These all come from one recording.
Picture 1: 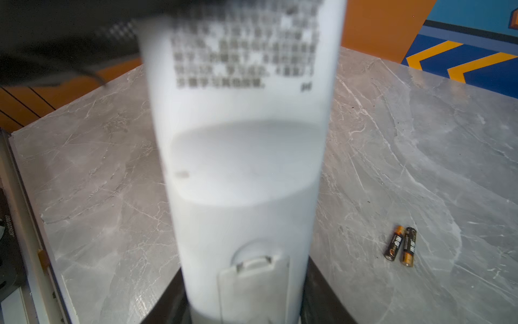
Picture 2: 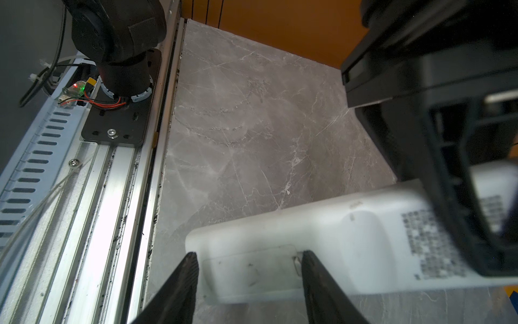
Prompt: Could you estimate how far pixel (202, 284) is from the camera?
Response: approx. 111 mm

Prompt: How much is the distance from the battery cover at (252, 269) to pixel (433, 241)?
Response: approx. 85 mm

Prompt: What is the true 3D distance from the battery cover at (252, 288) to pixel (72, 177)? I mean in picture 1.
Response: approx. 409 mm

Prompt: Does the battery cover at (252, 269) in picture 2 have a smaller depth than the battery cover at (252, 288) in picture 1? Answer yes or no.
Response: no

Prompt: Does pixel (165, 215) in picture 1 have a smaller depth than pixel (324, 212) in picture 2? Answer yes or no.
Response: no

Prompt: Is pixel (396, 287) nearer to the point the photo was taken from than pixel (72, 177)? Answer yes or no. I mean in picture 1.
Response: yes

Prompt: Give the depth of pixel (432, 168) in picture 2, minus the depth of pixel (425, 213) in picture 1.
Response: -180 mm

